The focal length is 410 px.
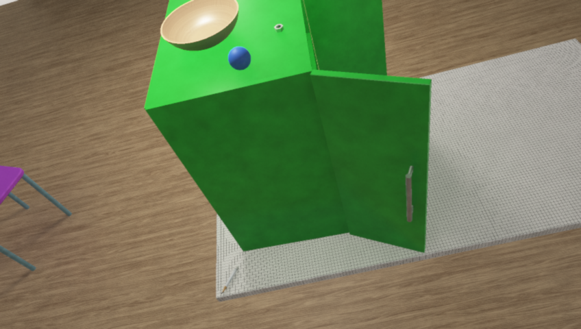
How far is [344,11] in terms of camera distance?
1.114 m

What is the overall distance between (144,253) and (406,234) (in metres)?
1.752

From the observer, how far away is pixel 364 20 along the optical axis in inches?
44.99

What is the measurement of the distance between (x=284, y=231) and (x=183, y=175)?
1664 millimetres

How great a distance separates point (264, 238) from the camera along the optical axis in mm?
1165

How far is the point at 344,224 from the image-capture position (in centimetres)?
113.5

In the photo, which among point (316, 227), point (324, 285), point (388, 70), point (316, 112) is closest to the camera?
point (316, 112)

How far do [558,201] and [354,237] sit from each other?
0.539 meters

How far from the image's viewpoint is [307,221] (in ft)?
3.637

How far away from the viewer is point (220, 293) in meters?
1.147

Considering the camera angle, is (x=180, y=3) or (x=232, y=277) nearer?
(x=180, y=3)

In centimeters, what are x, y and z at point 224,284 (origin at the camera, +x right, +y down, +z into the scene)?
(-18.5, 33.5, 116.2)

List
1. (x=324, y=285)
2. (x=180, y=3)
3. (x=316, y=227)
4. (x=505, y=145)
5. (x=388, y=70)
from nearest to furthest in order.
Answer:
(x=180, y=3)
(x=316, y=227)
(x=505, y=145)
(x=324, y=285)
(x=388, y=70)

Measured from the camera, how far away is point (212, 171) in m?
0.922

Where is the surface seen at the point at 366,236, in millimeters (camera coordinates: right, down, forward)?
(208, 198, 1136)

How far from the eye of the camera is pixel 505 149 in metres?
1.222

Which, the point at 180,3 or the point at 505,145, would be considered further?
the point at 505,145

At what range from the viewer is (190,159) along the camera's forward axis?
2.912 feet

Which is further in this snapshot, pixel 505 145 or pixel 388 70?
pixel 388 70

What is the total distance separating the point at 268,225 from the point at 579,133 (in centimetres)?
93.4

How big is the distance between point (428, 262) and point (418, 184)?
1.222 meters

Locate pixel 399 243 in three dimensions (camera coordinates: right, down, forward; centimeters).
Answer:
(28.7, 20.9, 109.4)

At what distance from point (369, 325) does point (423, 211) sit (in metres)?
1.082
